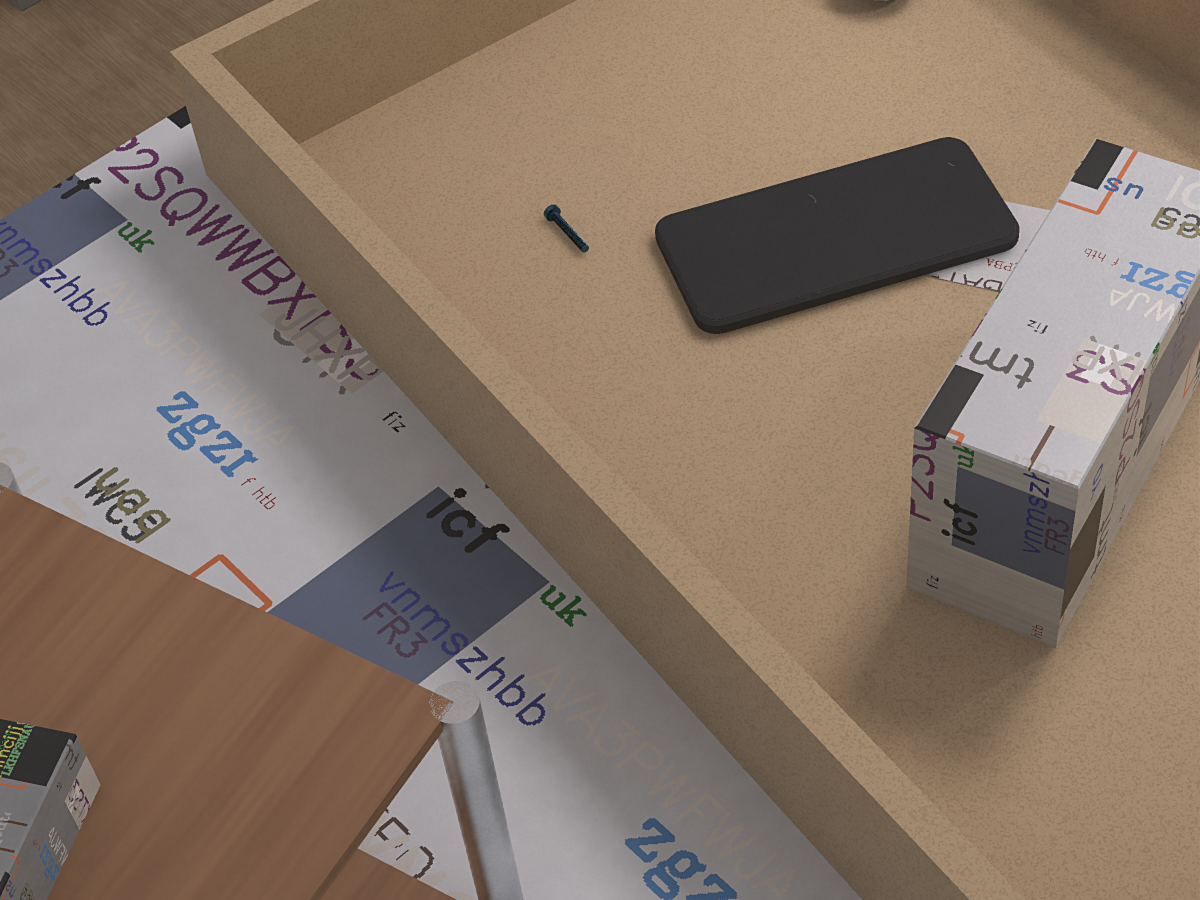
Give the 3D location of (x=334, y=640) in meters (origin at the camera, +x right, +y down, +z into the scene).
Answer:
(-0.104, 0.074, 0.860)

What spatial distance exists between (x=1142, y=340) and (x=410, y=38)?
0.409m

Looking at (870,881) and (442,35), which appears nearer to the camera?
(870,881)

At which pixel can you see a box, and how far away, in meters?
[1061,398], 0.778 meters

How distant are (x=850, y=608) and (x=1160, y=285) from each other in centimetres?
16.8

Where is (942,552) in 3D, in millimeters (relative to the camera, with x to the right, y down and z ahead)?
(128, 38, 821)

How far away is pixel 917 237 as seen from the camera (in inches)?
37.68

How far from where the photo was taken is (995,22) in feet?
3.467

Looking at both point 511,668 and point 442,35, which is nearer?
point 511,668

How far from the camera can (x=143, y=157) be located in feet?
3.436

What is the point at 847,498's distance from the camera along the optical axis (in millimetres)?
880

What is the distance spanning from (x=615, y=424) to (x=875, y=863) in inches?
9.65

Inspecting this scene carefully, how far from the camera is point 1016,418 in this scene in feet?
2.539

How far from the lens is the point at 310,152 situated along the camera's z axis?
103.6 centimetres

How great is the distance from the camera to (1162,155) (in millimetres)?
990

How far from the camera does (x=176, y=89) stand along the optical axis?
85.86 inches

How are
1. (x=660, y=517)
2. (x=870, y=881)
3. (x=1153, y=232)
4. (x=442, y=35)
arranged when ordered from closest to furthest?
1. (x=870, y=881)
2. (x=1153, y=232)
3. (x=660, y=517)
4. (x=442, y=35)

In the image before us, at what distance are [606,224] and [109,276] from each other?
8.92 inches
